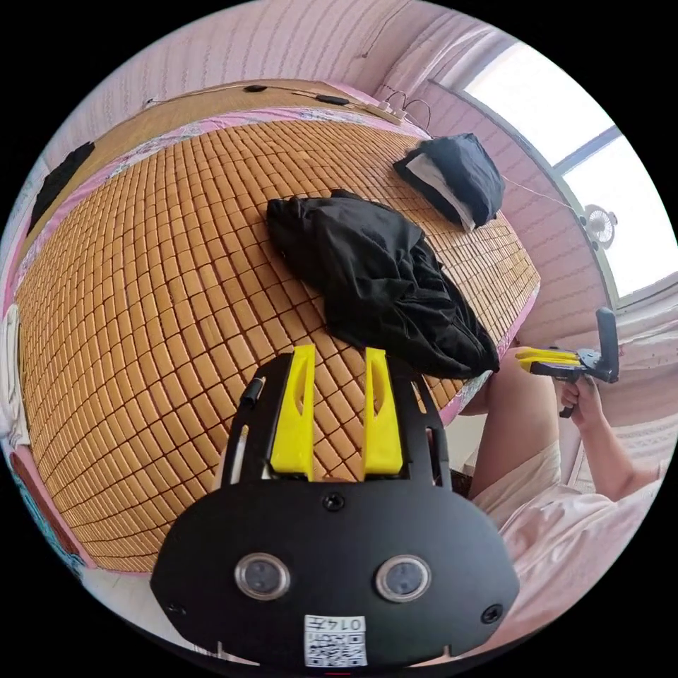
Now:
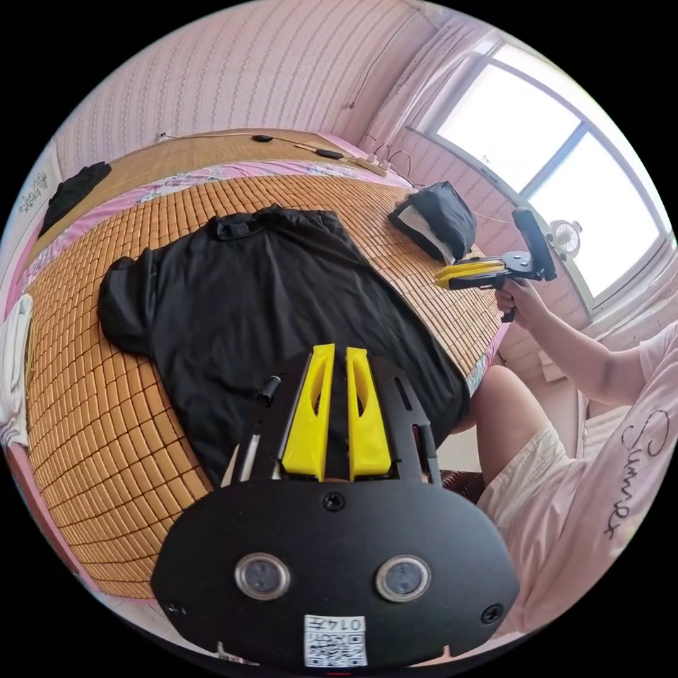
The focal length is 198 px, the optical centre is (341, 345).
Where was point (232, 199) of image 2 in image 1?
[198, 156]
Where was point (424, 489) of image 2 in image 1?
on the gripper
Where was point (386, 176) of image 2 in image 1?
[400, 125]
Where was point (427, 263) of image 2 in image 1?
[439, 224]
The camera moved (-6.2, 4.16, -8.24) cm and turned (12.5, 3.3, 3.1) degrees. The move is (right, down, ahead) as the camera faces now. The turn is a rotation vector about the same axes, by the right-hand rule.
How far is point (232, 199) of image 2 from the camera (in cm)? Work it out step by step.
Same point in image 1: (198, 156)
Lens distortion: too large to triangulate
Depth by eye ≈ 36.9 cm
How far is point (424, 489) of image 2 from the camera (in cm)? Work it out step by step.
Same point in image 1: it moves with the camera, so can't triangulate
Depth by eye ≈ 4.7 cm
